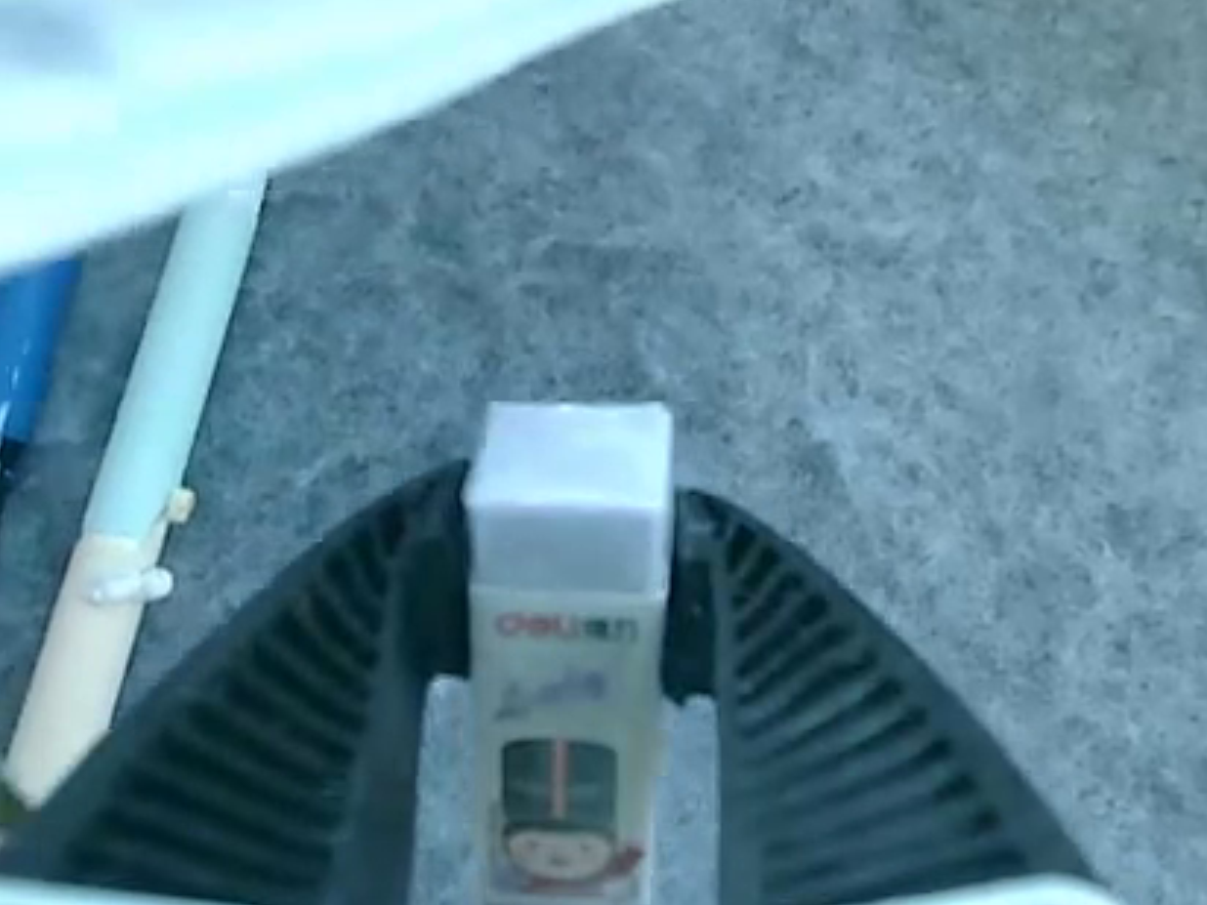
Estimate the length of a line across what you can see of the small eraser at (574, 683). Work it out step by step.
Physical size ~ 1.7 cm
Edge pixels: (470, 683), (660, 683)
Size in the image = 660 - 470 = 190 px
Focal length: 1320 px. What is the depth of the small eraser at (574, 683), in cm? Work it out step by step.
Distance = focal length * physical size / size in the image = 1320 * 1.7 / 190 = 11.8 cm
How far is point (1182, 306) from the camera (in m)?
0.235
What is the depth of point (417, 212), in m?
0.231
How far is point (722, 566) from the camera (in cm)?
11.5
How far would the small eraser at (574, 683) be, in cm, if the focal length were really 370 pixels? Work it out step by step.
Distance = focal length * physical size / size in the image = 370 * 1.7 / 190 = 3.3 cm
